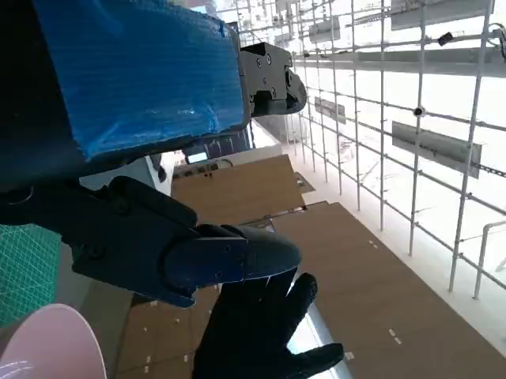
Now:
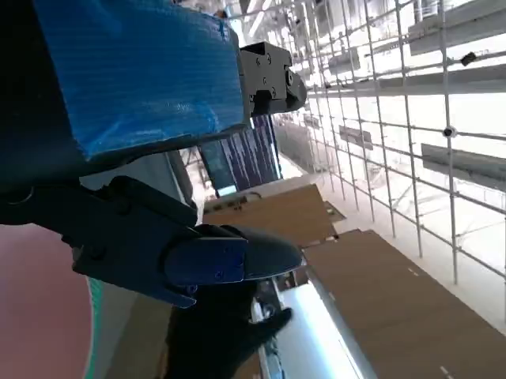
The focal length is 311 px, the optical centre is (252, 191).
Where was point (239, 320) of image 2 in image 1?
moved
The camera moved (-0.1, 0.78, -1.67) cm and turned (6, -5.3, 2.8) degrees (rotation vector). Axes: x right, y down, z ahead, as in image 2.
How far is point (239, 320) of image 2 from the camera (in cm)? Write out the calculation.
Match in image 1: it moved, so can't triangulate
Depth ≈ 29.7 cm
